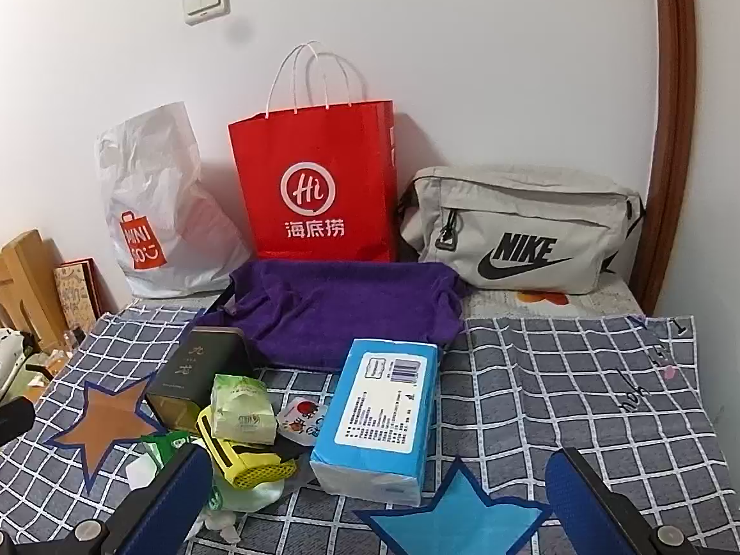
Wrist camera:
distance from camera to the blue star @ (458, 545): 28 cm
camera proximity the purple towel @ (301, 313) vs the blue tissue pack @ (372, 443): the blue tissue pack
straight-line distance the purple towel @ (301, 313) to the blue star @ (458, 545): 38 cm
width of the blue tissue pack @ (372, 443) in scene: 9 cm
